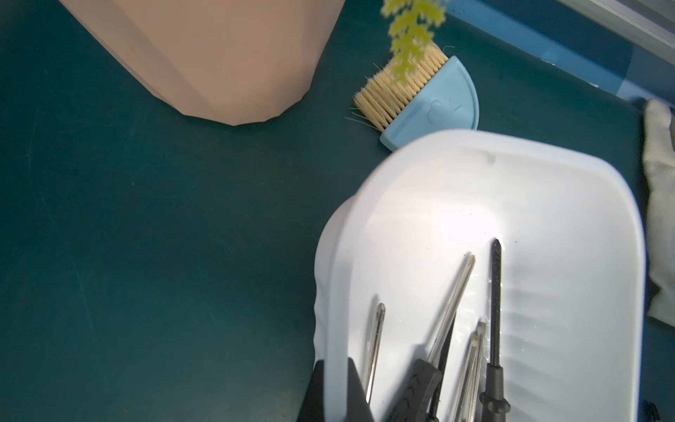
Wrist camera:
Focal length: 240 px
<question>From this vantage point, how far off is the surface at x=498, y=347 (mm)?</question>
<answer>~168 mm.</answer>
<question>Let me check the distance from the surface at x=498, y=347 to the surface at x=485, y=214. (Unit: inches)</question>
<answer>~3.5 in.</answer>
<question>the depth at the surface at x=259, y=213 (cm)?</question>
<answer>~17.3 cm.</answer>
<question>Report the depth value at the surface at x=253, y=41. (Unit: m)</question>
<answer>~0.112 m.</answer>
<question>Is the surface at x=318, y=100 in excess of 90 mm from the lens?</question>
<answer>Yes.</answer>
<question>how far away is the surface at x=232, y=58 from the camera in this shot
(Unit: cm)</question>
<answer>~11.7 cm.</answer>
